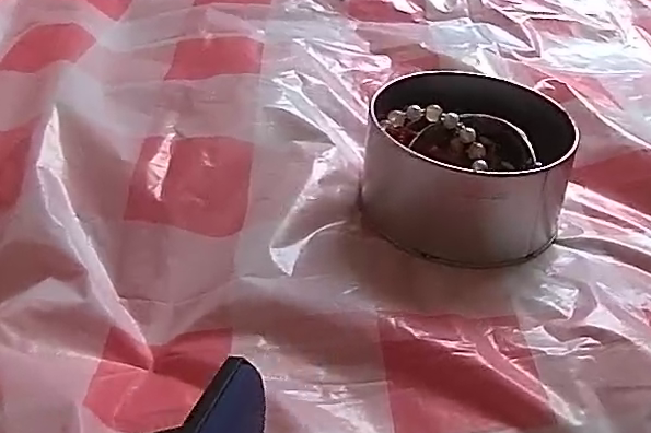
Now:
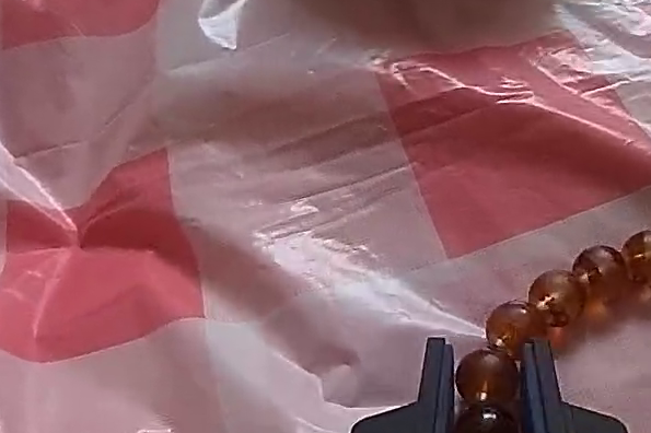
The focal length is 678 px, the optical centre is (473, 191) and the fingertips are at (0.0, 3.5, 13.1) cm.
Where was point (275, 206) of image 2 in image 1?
[294, 383]
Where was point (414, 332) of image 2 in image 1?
out of view
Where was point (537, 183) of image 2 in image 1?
[464, 408]
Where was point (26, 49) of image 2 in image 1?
[141, 225]
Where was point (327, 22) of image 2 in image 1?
[355, 273]
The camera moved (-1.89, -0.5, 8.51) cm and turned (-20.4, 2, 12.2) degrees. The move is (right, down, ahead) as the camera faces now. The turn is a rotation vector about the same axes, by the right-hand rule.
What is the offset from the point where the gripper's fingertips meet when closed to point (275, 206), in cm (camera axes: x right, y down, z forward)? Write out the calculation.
In image 1: (294, 383)
Lens distortion: too large to triangulate
Estimated depth ≈ 15.0 cm
Right of the camera = (x - centre x) * depth / focal length = (275 - 473) * 15.0 / 678 = -4.4 cm
Down from the camera = (y - centre y) * depth / focal length = (206 - 191) * 15.0 / 678 = 0.3 cm
From the fingertips = (right, down, depth) - fingertips = (-4.4, 0.3, 15.0) - (0.0, 3.5, 13.1) = (-4.4, -3.2, 1.9) cm
If I closed now, would that point be between the fingertips? no
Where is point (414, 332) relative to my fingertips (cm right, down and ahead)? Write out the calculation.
In image 1: out of view, so can't triangulate
Estimated depth ≈ 13.0 cm
Right of the camera = (x - centre x) * depth / focal length = (414 - 473) * 13.0 / 678 = -1.1 cm
Down from the camera = (y - centre y) * depth / focal length = (332 - 191) * 13.0 / 678 = 2.7 cm
From the fingertips = (right, down, depth) - fingertips = (-1.1, 2.7, 13.0) - (0.0, 3.5, 13.1) = (-1.1, -0.8, -0.1) cm
If I closed now, would that point be between the fingertips? yes
